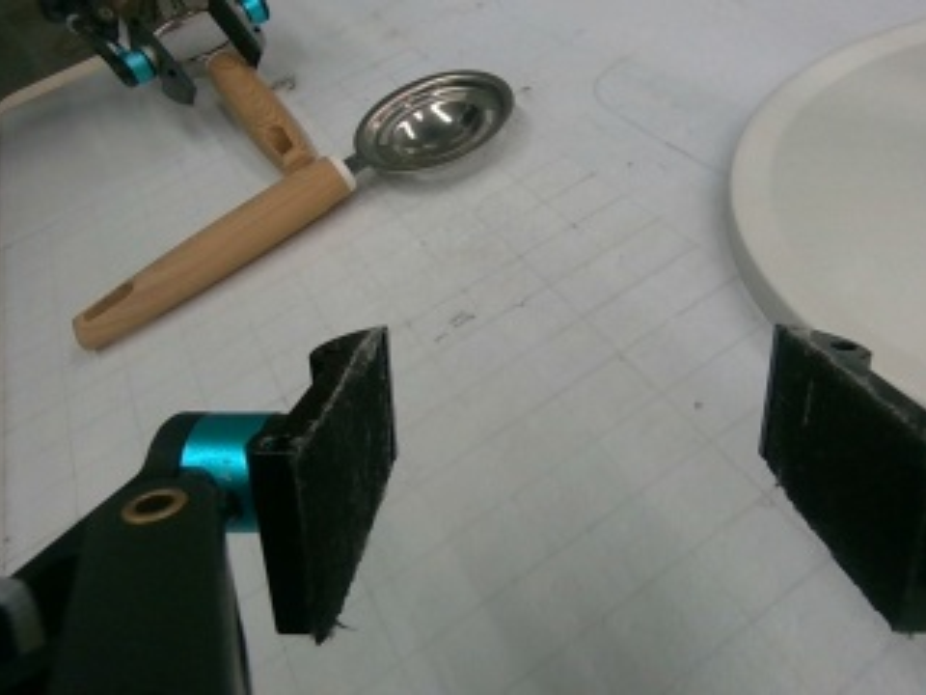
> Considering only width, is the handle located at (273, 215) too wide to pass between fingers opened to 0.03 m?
no
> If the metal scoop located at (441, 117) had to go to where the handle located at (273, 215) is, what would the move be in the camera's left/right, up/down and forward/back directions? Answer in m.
left: 0.06 m, down: 0.05 m, back: 0.03 m
